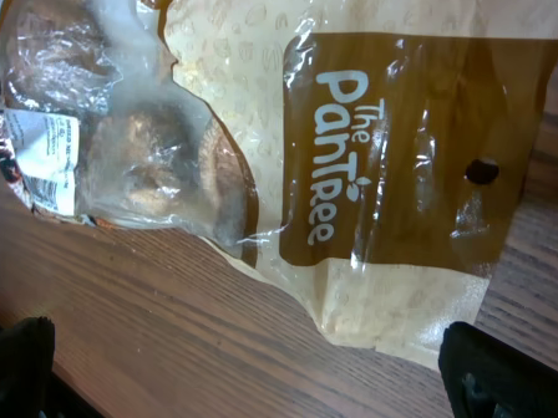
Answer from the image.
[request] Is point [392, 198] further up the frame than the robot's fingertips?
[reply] Yes.
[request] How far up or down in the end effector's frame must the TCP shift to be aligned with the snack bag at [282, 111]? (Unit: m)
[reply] You'd move 0.045 meters up.
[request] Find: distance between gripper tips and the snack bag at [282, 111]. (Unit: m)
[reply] That's about 0.061 meters.
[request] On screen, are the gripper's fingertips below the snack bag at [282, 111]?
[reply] Yes.
